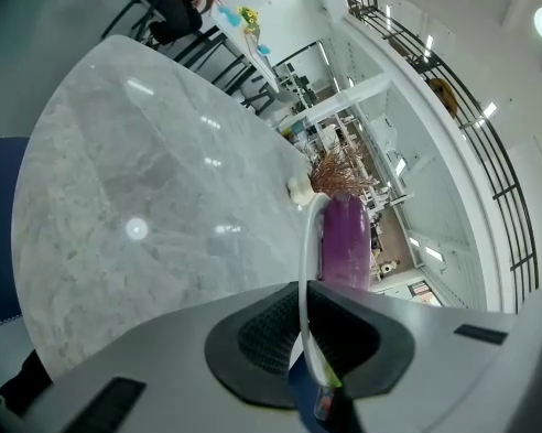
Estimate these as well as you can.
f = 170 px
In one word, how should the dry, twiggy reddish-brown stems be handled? Gently
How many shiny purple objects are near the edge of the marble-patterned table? There is one.
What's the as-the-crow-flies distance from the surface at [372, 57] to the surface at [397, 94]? About 0.935 m.
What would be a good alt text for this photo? A tilted wide-angle view of a gripper over a grey marble-patterned table in a bright room with a railed upper level.
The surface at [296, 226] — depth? Its depth is about 0.506 m.
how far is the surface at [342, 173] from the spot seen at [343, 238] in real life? ~0.346 m
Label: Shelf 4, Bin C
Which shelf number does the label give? The label gives shelf 4.
